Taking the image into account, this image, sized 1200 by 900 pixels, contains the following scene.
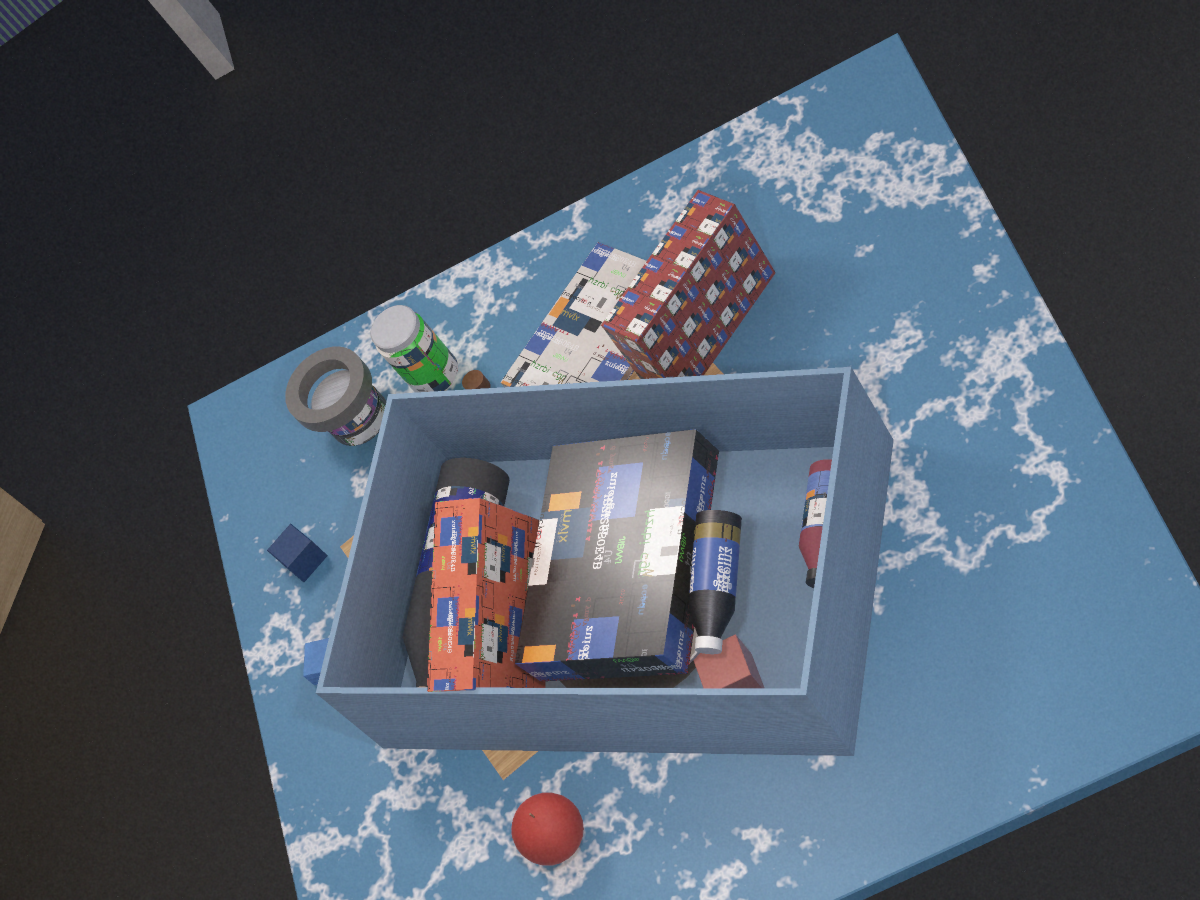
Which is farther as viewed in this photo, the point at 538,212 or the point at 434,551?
the point at 538,212

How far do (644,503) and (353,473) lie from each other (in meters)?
0.55

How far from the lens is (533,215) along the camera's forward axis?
4.35 metres

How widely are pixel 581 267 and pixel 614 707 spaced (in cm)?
72.0

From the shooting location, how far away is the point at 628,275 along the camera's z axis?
2.95 meters

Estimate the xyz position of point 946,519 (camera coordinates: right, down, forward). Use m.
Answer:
(0.399, 0.080, 2.606)

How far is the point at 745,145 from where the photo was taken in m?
3.00

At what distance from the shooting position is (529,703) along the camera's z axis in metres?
2.53

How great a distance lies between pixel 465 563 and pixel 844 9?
2069mm

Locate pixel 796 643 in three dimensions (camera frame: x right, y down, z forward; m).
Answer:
(0.225, 0.222, 2.599)

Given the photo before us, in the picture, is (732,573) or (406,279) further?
(406,279)

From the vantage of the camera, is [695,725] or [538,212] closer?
[695,725]

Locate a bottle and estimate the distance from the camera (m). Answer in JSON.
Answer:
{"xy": [714, 576], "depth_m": 2.511}

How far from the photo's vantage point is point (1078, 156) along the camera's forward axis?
12.858 ft

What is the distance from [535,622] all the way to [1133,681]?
2.193 feet

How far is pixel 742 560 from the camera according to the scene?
8.802 ft

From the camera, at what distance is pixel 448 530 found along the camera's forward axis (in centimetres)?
259.5

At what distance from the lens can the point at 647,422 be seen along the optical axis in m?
2.74
